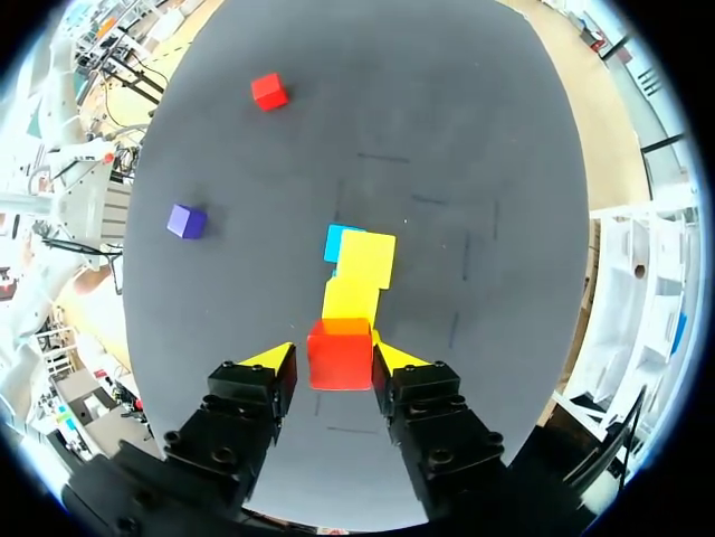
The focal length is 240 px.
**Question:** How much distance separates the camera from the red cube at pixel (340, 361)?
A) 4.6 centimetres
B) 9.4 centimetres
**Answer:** B

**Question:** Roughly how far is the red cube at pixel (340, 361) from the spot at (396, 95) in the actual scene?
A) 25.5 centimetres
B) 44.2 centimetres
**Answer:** A

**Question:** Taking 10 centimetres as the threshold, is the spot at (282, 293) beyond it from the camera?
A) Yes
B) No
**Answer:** A

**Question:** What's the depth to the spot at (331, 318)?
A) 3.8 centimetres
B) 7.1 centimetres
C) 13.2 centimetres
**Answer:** C

